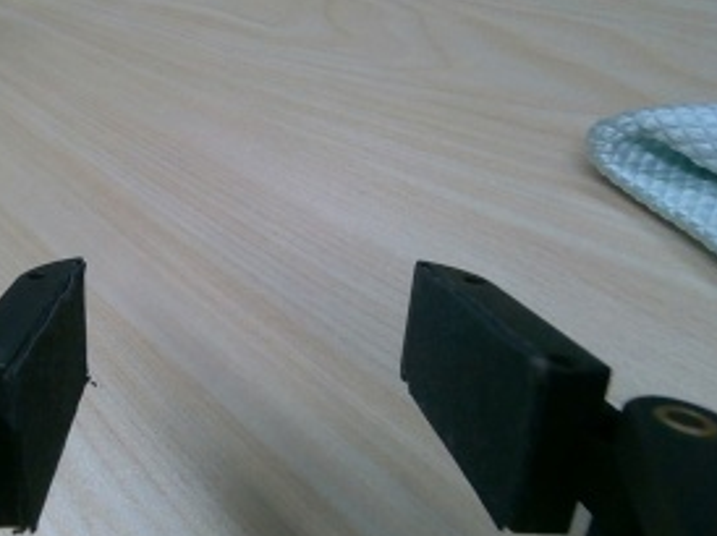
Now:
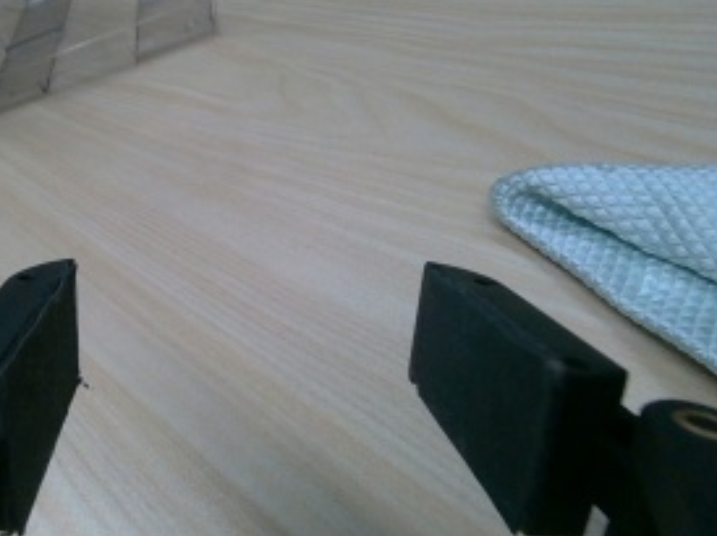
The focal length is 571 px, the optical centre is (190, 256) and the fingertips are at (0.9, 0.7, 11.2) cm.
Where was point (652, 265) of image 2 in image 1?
out of view
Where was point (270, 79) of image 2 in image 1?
[314, 2]
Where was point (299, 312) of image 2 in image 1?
[354, 266]
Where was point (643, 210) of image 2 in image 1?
out of view
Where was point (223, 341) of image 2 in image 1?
[266, 295]
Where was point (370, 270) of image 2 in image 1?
[436, 221]
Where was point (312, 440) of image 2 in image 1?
[373, 413]
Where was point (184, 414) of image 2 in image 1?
[221, 376]
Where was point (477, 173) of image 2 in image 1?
[564, 115]
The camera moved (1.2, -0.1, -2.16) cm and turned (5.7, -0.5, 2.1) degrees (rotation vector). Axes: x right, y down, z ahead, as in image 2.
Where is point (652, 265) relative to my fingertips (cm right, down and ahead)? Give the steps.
Same point in image 1: out of view, so can't triangulate
Depth by eye ~ 13.3 cm
Right of the camera = (x - centre x) * depth / focal length = (652 - 190) * 13.3 / 571 = 10.8 cm
Down from the camera = (y - centre y) * depth / focal length = (265 - 256) * 13.3 / 571 = 0.2 cm
From the fingertips = (right, down, depth) - fingertips = (10.8, 0.2, 13.3) - (0.9, 0.7, 11.2) = (9.9, -0.5, 2.1) cm
Between the fingers? no
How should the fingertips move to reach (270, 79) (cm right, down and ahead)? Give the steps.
Same point in image 1: (314, 2)
Lens distortion: small
Corrected for the turn = (314, 2) rotated by (-5.7, 0.5, -2.1) degrees = (306, 63)
Parallax in x = 306 - 270 = 36 px
Pixels from centre = 306 - 190 = 116 px
Depth = (focal length * move right - pixels from centre * move ahead) / parallax = (571 * 1.2 - 116 * (-2.16)) / 36 = (685.2 - (-250.56)) / 36 = 935.76 / 36 = 26.0 cm
Right of the camera = (x - centre x) * depth / focal length = (270 - 190) * 26.0 / 571 = 3.6 cm
Down from the camera = (y - centre y) * depth / focal length = (79 - 256) * 26.0 / 571 = -8.1 cm
From the fingertips = (right, down, depth) - fingertips = (3.6, -8.1, 26.0) - (0.9, 0.7, 11.2) = (2.7, -8.8, 14.8) cm
Between the fingers? no
